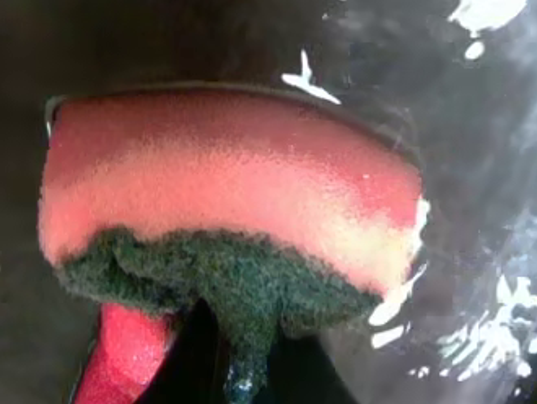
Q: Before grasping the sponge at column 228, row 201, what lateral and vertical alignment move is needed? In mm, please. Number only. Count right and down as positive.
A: -2, -30
